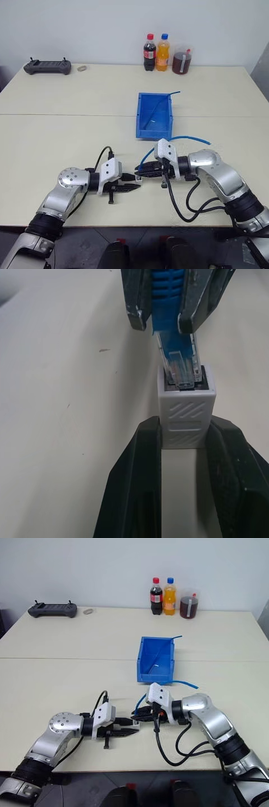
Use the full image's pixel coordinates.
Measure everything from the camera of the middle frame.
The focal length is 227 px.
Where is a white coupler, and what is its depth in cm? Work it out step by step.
Pixel: (184, 415)
Edge pixels: (159, 409), (213, 405)
Size in pixels = sqrt((213 - 159)^2 + (409 - 405)^2) = 54 px
Physical size ≈ 1.9 cm
Depth = focal length * physical size / size in pixels = 227 * 1.9 / 54 = 8.0 cm
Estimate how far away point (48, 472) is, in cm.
9.6
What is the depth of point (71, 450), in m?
0.101
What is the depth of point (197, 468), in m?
0.094
